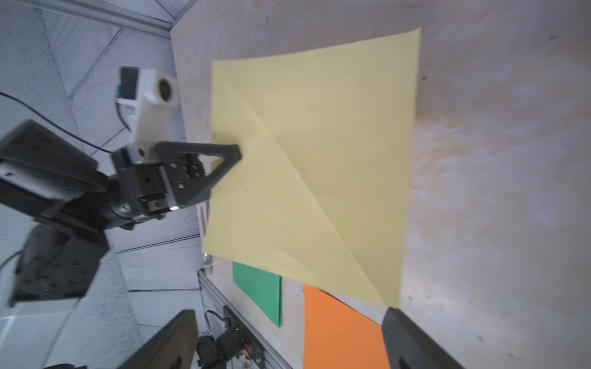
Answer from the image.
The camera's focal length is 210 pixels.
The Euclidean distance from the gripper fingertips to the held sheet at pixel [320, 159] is 11.1 centimetres.
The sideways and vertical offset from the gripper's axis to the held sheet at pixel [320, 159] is 2.2 centimetres to the right and 3.5 centimetres up.
